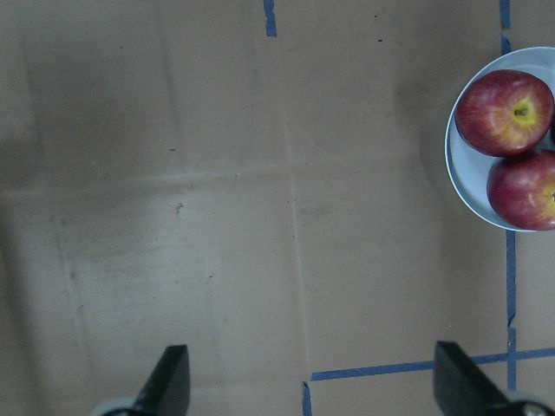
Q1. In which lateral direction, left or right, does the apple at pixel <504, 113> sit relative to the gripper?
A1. right

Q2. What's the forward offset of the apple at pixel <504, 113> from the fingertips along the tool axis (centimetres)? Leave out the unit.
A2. 20.3

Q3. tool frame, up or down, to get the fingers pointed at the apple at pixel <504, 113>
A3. up

